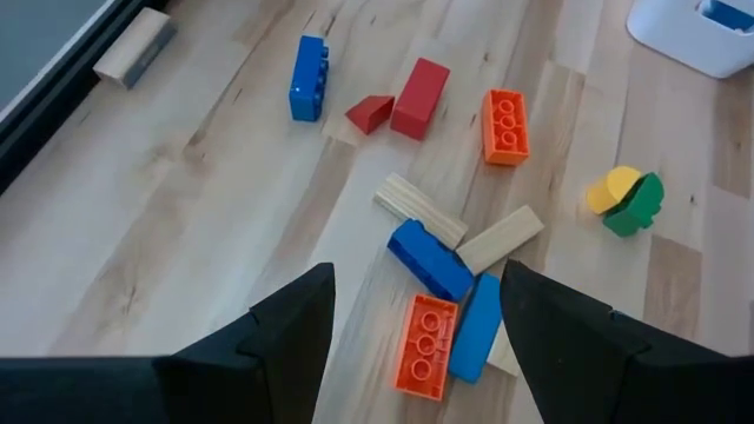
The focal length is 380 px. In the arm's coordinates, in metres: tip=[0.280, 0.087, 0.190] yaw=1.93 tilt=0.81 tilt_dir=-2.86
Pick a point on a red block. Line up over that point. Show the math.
Red block: at (421, 97)
Where the gripper would land: (375, 355)
Offset right in the image: about 0.034 m
Offset up in the image: about 0.199 m
Image right, in the arm's axes = (cos(yaw), sin(yaw)) = (cos(1.93), sin(1.93)) = (-0.352, 0.936)
Image up, in the arm's axes = (-sin(yaw), cos(yaw)) = (-0.936, -0.352)
Move = offset right * image right + offset up * image up = 0.034 * (-0.352, 0.936) + 0.199 * (-0.936, -0.352) = (-0.198, -0.038) m
Goal = tip + move = (0.280, 0.087) + (-0.198, -0.038) = (0.082, 0.049) m
Length of the move = sqrt((-0.198)^2 + (-0.038)^2) = 0.202 m
Already lined up (within 0.02 m)? 0.202 >= 0.02, so no
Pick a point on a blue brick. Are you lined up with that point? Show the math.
Blue brick: at (309, 75)
Where the gripper would land: (375, 355)
Offset right in the image: about -0.059 m
Offset up in the image: about 0.208 m
Image right, in the arm's axes = (cos(yaw), sin(yaw)) = (cos(1.93), sin(1.93)) = (-0.352, 0.936)
Image up, in the arm's axes = (-sin(yaw), cos(yaw)) = (-0.936, -0.352)
Move = offset right * image right + offset up * image up = -0.059 * (-0.352, 0.936) + 0.208 * (-0.936, -0.352) = (-0.174, -0.128) m
Goal = tip + move = (0.280, 0.087) + (-0.174, -0.128) = (0.106, -0.041) m
Length of the move = sqrt((-0.174)^2 + (-0.128)^2) = 0.216 m
Lined up (within 0.02 m)? 0.216 >= 0.02, so no
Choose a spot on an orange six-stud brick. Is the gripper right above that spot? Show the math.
Orange six-stud brick: at (506, 126)
Where the gripper would land: (375, 355)
Offset right in the image: about 0.114 m
Offset up in the image: about 0.189 m
Image right, in the arm's axes = (cos(yaw), sin(yaw)) = (cos(1.93), sin(1.93)) = (-0.352, 0.936)
Image up, in the arm's axes = (-sin(yaw), cos(yaw)) = (-0.936, -0.352)
Move = offset right * image right + offset up * image up = 0.114 * (-0.352, 0.936) + 0.189 * (-0.936, -0.352) = (-0.217, 0.040) m
Goal = tip + move = (0.280, 0.087) + (-0.217, 0.040) = (0.063, 0.127) m
Length of the move = sqrt((-0.217)^2 + 0.040^2) = 0.221 m
Lined up (within 0.02 m)? 0.221 >= 0.02, so no
